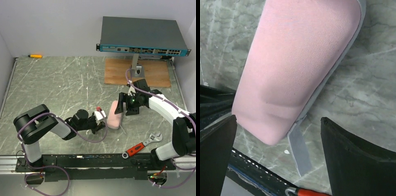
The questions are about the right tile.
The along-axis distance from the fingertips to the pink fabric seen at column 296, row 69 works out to 2.2 cm.
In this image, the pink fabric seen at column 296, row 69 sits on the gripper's right.
